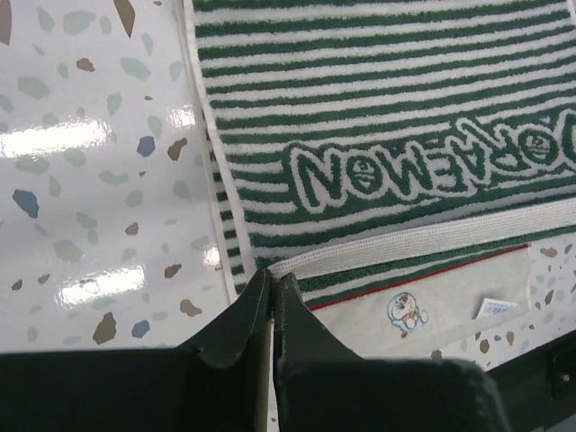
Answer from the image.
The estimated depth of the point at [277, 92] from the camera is 28 centimetres.
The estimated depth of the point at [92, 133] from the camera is 25 centimetres.
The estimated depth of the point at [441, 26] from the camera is 31 centimetres.
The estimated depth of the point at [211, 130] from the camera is 27 centimetres.
